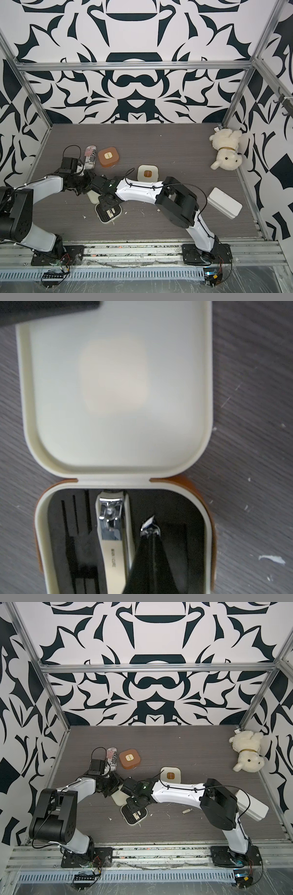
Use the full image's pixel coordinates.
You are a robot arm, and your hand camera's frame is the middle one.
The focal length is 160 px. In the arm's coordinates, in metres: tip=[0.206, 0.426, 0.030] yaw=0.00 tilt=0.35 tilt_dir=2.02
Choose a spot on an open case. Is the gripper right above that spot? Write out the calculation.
Open case: pixel (41, 529)
Where the gripper would land: (157, 534)
Gap right in the image ≈ -0.078 m
Gap up in the image ≈ -0.003 m
Image right, in the arm's axes = (cos(yaw), sin(yaw)) = (cos(0.00), sin(0.00)) = (1.000, 0.000)
Image up, in the arm's axes = (-sin(yaw), cos(yaw)) = (0.000, 1.000)
Move = gap right × image right + gap up × image up = -0.078 × (1.000, 0.000) + (-0.003) × (0.000, 1.000) = (-0.078, -0.003) m
New position = tip + move = (0.206, 0.426) + (-0.078, -0.003) = (0.128, 0.423) m
Length of the move = √((-0.078)² + (-0.003)²) = 0.078 m
Lined up (within 0.02 m)? 0.078 ≥ 0.02, so no
